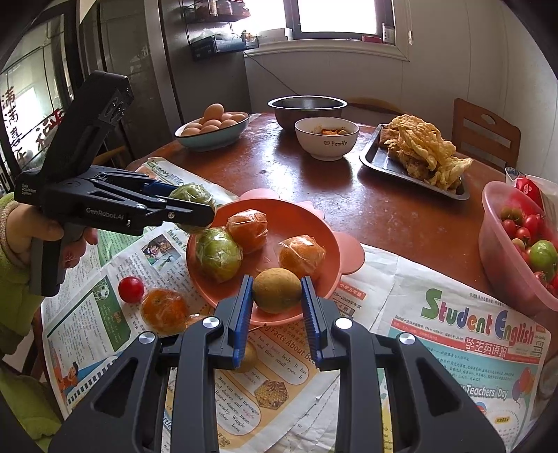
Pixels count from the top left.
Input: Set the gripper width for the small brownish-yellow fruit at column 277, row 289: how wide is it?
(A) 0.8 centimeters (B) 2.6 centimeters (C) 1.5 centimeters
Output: B
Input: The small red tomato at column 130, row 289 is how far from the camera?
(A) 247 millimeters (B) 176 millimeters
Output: B
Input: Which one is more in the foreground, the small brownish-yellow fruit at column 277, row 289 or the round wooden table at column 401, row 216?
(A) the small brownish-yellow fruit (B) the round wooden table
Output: A
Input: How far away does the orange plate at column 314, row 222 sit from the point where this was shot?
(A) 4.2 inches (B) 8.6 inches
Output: B
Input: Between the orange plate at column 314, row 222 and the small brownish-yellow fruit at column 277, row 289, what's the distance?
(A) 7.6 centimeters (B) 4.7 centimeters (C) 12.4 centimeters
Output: C
